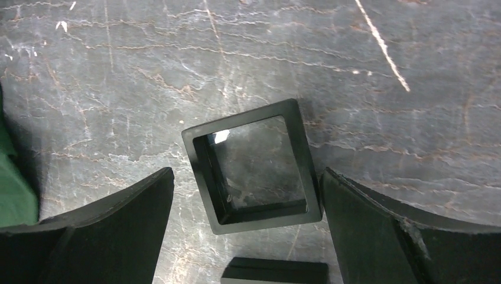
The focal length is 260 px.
> Quick one: is the green fabric at pixel 18,197 leftward of the tool tip?
Yes
> How much reach is still needed along the approach axis to get level with the green fabric at pixel 18,197? Round it.
3 cm
